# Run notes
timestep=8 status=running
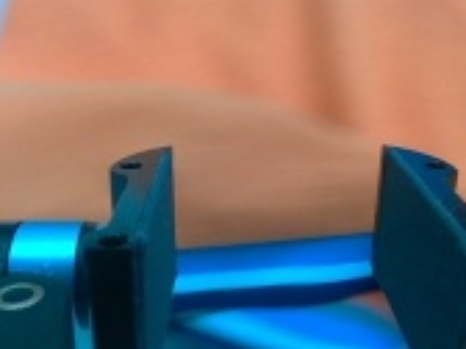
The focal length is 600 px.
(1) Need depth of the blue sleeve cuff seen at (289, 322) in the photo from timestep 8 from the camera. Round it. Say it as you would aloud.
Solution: fourteen centimetres
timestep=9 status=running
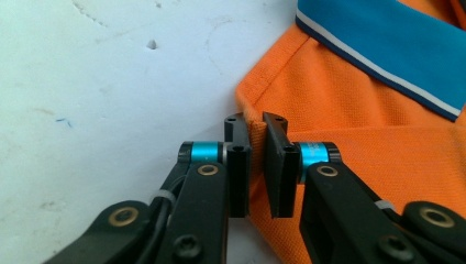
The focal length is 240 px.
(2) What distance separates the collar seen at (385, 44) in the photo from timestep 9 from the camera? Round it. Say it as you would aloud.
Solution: fourteen centimetres
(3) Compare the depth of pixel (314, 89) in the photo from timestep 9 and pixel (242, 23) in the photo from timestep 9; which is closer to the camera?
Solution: pixel (314, 89) in the photo from timestep 9
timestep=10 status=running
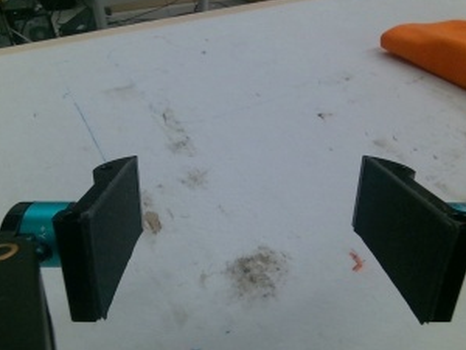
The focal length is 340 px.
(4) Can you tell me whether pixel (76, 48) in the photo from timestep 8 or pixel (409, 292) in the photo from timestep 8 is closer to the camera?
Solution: pixel (409, 292) in the photo from timestep 8
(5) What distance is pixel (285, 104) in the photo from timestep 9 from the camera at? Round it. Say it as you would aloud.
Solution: twelve centimetres
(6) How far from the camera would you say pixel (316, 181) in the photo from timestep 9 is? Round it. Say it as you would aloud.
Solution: seven centimetres
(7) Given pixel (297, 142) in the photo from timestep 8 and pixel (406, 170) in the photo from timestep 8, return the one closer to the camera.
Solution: pixel (406, 170) in the photo from timestep 8
